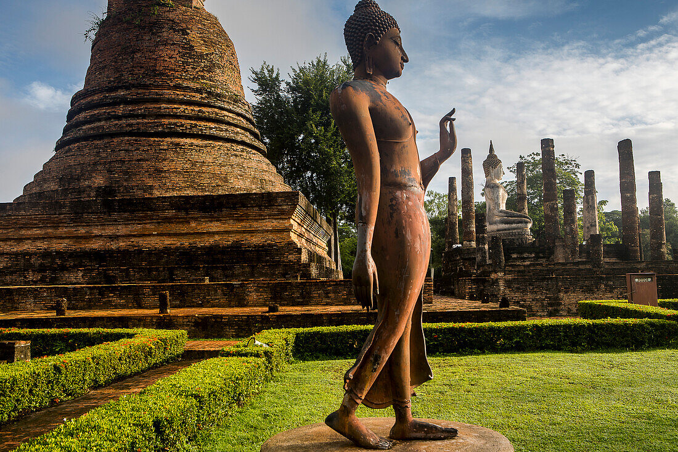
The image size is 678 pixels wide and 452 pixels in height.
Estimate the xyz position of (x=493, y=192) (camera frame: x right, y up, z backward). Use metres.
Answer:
(7.64, 1.68, -24.44)

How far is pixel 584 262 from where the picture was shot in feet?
60.8

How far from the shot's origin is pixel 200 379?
471 cm

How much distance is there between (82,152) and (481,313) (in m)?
13.9

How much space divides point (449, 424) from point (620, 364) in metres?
4.75

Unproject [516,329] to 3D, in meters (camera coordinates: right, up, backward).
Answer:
(3.08, -1.79, -8.55)

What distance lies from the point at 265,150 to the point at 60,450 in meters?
16.7

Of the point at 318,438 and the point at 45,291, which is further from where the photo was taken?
the point at 45,291

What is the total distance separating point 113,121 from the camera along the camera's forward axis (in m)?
16.8

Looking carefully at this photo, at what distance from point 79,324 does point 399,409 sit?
8.95 metres

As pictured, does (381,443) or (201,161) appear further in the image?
(201,161)

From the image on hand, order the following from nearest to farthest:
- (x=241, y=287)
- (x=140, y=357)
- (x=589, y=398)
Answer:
(x=589, y=398), (x=140, y=357), (x=241, y=287)

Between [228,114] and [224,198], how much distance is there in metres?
4.70

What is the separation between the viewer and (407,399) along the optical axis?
303 cm

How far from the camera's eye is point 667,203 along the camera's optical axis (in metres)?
56.2

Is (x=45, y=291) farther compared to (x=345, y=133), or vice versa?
(x=45, y=291)

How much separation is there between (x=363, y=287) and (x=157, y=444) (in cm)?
213

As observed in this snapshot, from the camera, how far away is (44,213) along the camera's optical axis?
49.2ft

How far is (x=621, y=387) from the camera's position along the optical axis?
532cm

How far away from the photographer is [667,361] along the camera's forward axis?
691 cm

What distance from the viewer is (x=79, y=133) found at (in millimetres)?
17016

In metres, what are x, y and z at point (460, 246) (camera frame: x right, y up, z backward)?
(5.97, -1.00, -24.36)

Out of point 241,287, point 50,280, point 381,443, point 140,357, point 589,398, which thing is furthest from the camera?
point 50,280
